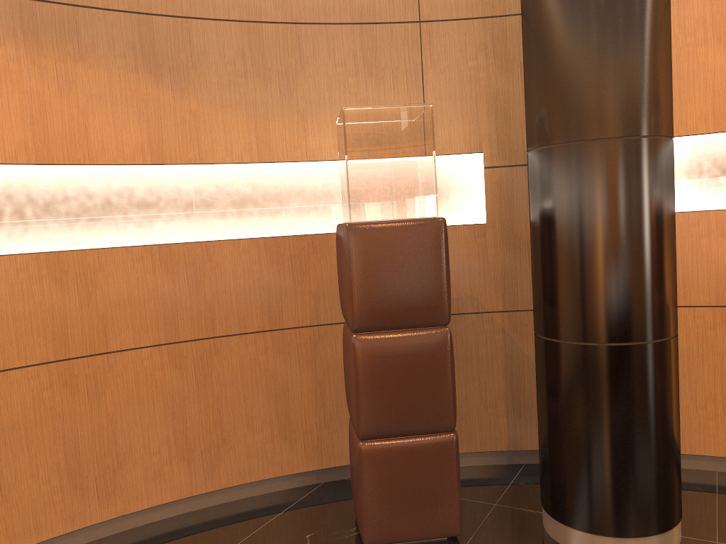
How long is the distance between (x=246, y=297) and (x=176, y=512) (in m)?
1.20

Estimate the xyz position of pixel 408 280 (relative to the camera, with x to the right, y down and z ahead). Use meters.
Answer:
(0.20, 0.04, 2.76)

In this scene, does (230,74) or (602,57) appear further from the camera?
(230,74)

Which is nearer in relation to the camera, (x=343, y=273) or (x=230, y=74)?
(x=343, y=273)

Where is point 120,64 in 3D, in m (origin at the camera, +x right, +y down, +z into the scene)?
(-1.19, -1.02, 3.08)

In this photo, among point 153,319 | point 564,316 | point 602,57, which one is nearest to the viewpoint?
point 602,57

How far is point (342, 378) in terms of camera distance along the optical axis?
11.8 ft

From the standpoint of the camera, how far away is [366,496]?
2.81m

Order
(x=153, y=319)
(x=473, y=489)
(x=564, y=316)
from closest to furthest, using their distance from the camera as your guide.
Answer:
(x=564, y=316), (x=153, y=319), (x=473, y=489)

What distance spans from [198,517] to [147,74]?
7.56ft

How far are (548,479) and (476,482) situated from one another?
0.74 m

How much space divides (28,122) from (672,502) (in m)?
3.31

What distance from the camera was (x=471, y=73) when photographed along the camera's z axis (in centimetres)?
354

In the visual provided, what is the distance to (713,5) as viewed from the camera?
3.24 metres

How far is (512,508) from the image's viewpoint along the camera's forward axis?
3197 millimetres

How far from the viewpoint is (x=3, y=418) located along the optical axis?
2.82 m

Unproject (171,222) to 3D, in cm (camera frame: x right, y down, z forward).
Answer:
(-99, -25, 323)

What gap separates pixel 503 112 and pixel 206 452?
97.7 inches

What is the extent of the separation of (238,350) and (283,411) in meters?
0.44

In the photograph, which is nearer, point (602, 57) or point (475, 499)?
point (602, 57)

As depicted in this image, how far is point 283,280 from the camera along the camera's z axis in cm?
348

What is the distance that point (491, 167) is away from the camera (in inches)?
141

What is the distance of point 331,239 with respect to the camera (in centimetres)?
354
